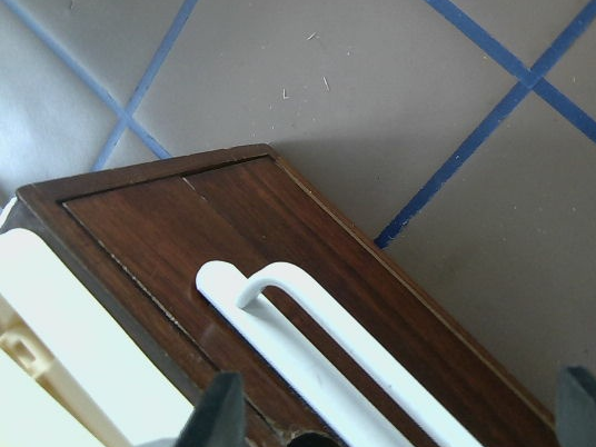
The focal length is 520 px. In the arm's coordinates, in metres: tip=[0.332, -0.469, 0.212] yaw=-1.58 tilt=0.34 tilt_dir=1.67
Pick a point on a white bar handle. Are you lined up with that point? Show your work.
White bar handle: pixel (426, 410)
Where the gripper would land: (480, 233)
Error right in the picture ≈ -0.003 m
Error up in the picture ≈ -0.040 m
Picture right, in the arm's axes = (cos(yaw), sin(yaw)) = (cos(-1.58), sin(-1.58)) = (-0.009, -1.000)
Picture up, in the arm's axes = (-sin(yaw), cos(yaw)) = (1.000, -0.009)
Move = error right × picture right + error up × picture up = -0.003 × (-0.009, -1.000) + (-0.040) × (1.000, -0.009) = (-0.040, 0.003) m
Goal = tip + move = (0.332, -0.469) + (-0.040, 0.003) = (0.292, -0.466) m
Length of the move = √((-0.040)² + 0.003²) = 0.040 m
Lined up (within 0.02 m)? 0.040 ≥ 0.02, so no
